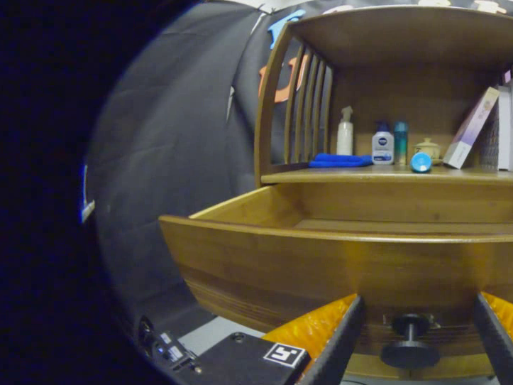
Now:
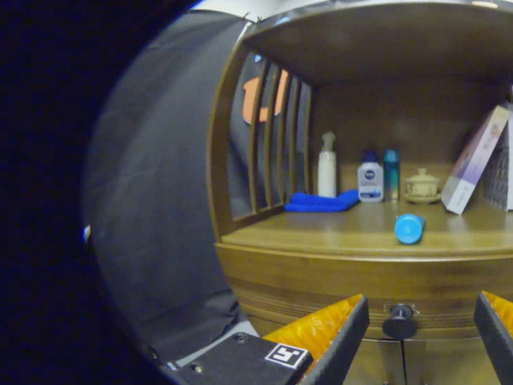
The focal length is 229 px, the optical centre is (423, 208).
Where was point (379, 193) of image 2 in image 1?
[389, 157]
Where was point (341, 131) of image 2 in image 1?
[358, 105]
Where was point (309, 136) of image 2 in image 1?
[329, 109]
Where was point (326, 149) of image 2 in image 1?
[345, 120]
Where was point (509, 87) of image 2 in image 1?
[504, 73]
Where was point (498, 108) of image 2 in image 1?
[490, 88]
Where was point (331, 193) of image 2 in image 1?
[349, 155]
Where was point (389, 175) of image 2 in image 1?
[399, 143]
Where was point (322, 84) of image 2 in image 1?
[342, 67]
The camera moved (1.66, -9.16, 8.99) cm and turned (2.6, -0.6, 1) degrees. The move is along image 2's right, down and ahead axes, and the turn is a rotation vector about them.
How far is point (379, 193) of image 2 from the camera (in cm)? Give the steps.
Match in image 1: (389, 157)
Lens distortion: too large to triangulate
Depth by eye ~ 53.7 cm
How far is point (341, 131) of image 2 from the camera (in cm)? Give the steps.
Match in image 1: (358, 105)
Lens distortion: too large to triangulate
Depth by eye ~ 53.3 cm
